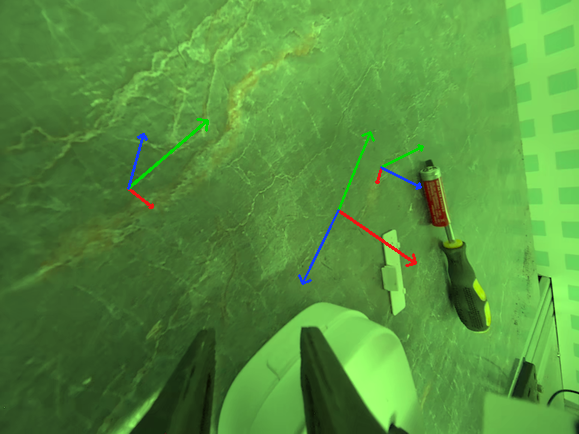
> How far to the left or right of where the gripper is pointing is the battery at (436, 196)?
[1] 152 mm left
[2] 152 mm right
[2]
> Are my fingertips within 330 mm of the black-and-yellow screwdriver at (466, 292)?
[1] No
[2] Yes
[2]
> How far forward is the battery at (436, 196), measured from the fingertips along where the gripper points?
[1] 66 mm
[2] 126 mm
[2]
